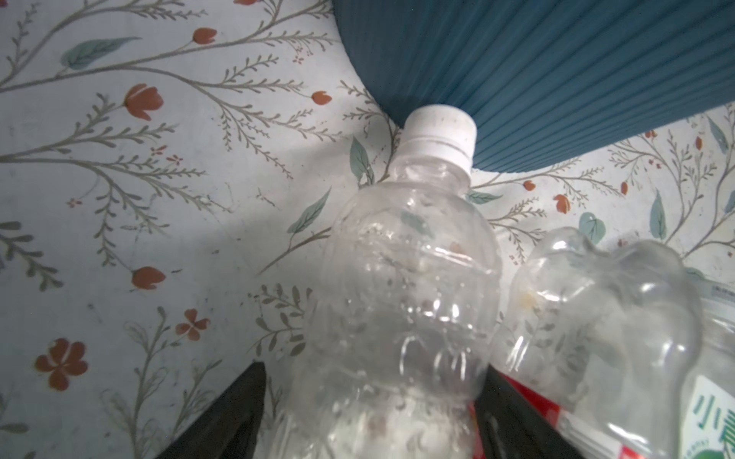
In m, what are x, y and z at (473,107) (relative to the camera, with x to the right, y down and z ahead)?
(0.042, -0.045, 0.101)

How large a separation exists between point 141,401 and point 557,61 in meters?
0.183

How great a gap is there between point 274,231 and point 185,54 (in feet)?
0.297

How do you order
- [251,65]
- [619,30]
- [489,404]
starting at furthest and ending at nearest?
[251,65], [489,404], [619,30]

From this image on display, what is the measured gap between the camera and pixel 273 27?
134 mm

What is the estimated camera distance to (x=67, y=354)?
100mm

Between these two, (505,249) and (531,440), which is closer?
(531,440)

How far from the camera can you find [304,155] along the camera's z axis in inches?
5.08

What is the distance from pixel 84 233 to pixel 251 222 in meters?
0.064

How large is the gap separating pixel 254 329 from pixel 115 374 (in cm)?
5.3

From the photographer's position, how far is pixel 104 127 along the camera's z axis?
0.112m

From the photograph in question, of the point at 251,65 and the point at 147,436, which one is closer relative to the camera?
the point at 147,436

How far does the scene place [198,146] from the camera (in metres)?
0.119

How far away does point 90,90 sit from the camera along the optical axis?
0.371 feet

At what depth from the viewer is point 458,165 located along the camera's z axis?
0.092 metres

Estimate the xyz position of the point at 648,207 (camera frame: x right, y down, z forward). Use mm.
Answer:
(187, -14, 171)

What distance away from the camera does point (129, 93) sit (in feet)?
0.381

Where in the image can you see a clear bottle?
(405,278)
